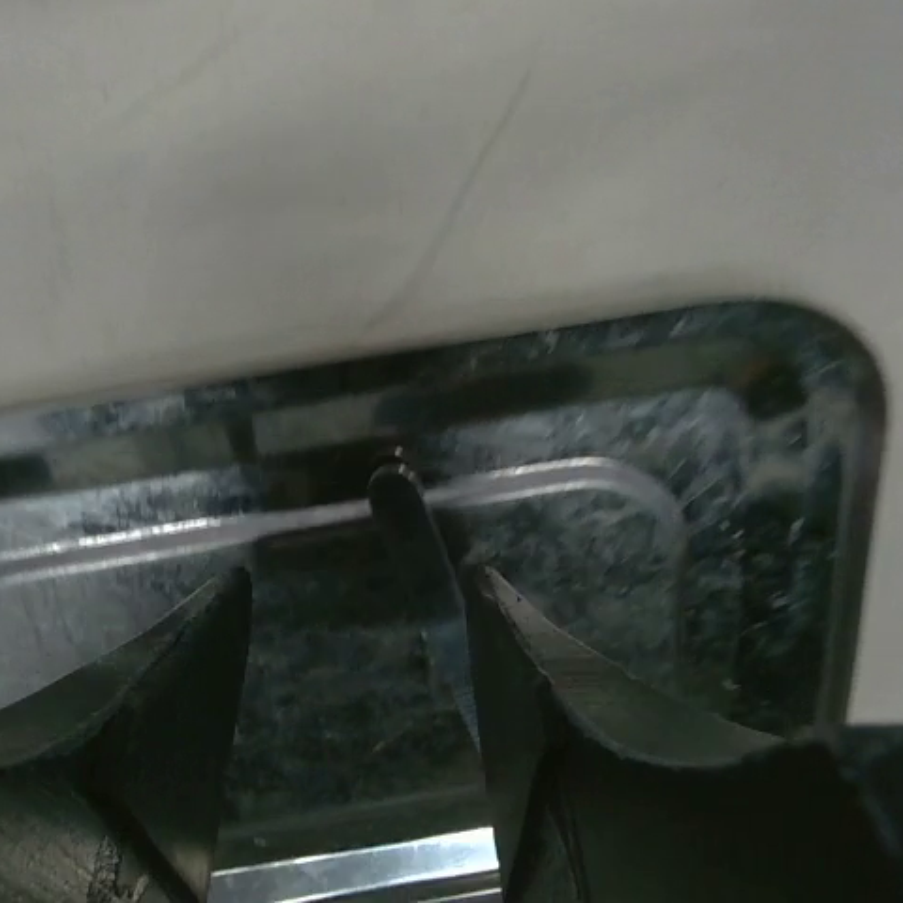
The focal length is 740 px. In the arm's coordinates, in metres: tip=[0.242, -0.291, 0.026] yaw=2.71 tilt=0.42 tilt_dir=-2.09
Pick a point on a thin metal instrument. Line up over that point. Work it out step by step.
Thin metal instrument: at (411, 525)
Spot straight below the gripper: (359, 546)
Offset right in the image ≈ 0.011 m
Offset up in the image ≈ 0.005 m
Image right, in the arm's axes = (cos(yaw), sin(yaw)) = (cos(2.71), sin(2.71)) = (-0.908, 0.418)
Image up, in the arm's axes = (-sin(yaw), cos(yaw)) = (-0.418, -0.908)
Move = offset right × image right + offset up × image up = 0.011 × (-0.908, 0.418) + 0.005 × (-0.418, -0.908) = (-0.012, 0.000) m
New position = tip + move = (0.242, -0.291) + (-0.012, 0.000) = (0.230, -0.291) m
Distance to move = √((-0.012)² + 0.000²) = 0.012 m
Lined up before moving (within 0.02 m)? 0.012 < 0.02, so yes
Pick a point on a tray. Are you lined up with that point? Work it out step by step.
Tray: at (838, 403)
Spot straight below the gripper: (359, 546)
Offset right in the image ≈ 0.099 m
Offset up in the image ≈ 0.033 m
Image right, in the arm's axes = (cos(yaw), sin(yaw)) = (cos(2.71), sin(2.71)) = (-0.908, 0.418)
Image up, in the arm's axes = (-sin(yaw), cos(yaw)) = (-0.418, -0.908)
Move = offset right × image right + offset up × image up = 0.099 × (-0.908, 0.418) + 0.033 × (-0.418, -0.908) = (-0.104, 0.011) m
New position = tip + move = (0.242, -0.291) + (-0.104, 0.011) = (0.138, -0.280) m
Distance to move = √((-0.104)² + 0.011²) = 0.105 m
Lined up (within 0.02 m)? 0.105 ≥ 0.02, so no
